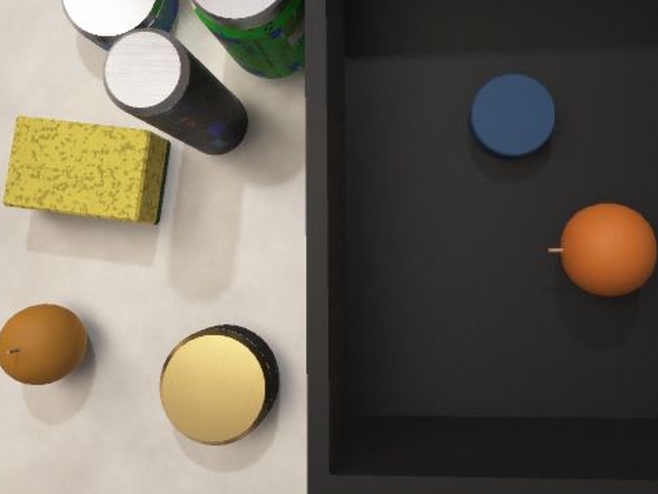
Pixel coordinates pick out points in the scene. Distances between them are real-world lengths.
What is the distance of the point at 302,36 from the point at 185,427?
0.976 feet

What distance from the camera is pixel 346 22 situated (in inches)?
17.32

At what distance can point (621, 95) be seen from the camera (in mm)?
412

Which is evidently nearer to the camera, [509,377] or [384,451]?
[384,451]

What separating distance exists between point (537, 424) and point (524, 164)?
19.3 centimetres

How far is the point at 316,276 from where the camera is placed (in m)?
0.32

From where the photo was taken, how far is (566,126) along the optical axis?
16.41 inches

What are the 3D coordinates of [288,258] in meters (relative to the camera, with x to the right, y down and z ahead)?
(-0.032, 0.009, 0.446)

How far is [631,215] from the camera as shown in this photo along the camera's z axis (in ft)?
1.18

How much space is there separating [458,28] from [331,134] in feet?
0.55

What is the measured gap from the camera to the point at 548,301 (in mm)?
417

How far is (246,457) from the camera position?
44.8 centimetres

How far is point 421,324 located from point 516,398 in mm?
90

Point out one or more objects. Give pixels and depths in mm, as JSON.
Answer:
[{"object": "can", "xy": [220, 384], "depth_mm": 415}, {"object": "sponge", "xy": [87, 170], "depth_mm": 426}, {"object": "cylinder", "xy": [511, 116], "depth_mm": 401}]

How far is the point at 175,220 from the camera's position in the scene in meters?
0.46

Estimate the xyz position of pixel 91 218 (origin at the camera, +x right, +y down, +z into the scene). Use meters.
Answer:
(-0.195, -0.024, 0.467)
